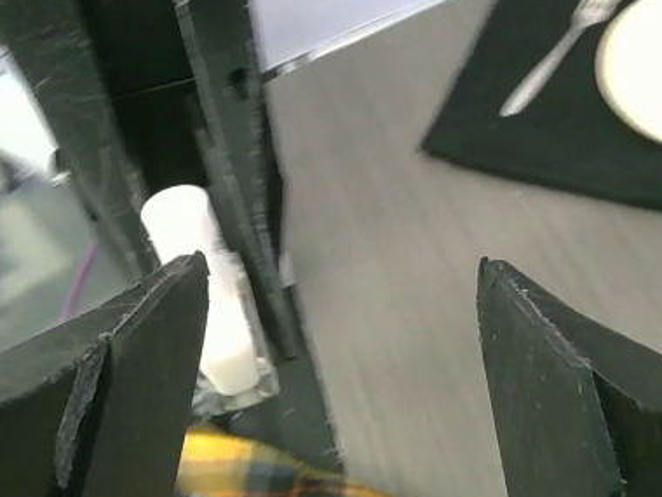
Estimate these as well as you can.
In this image, the depth of the spot at (108, 58) is roughly 20.4cm.
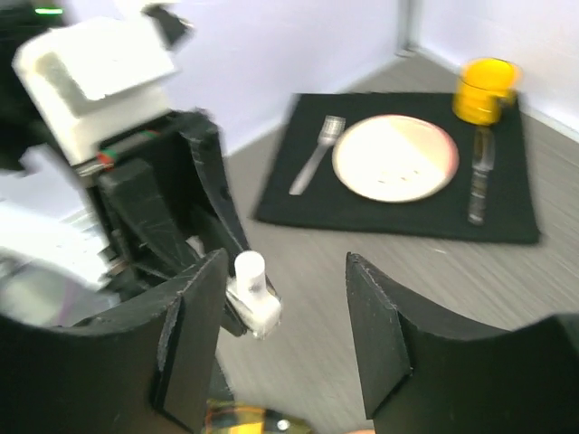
In this image, the depth of the spot at (304, 212) is roughly 62.6cm.
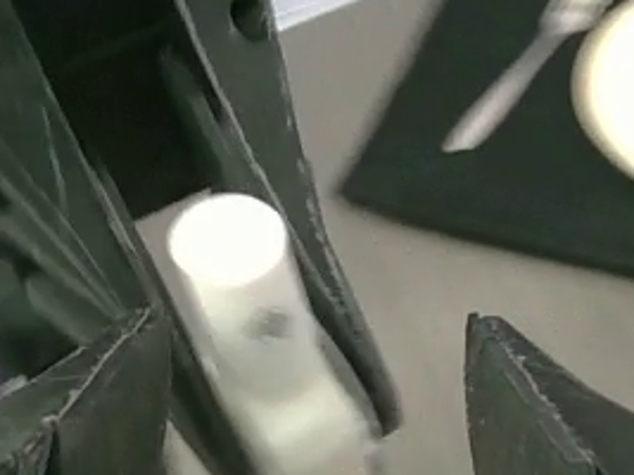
In this image, the depth of the spot at (3, 176) is roughly 15.6cm.
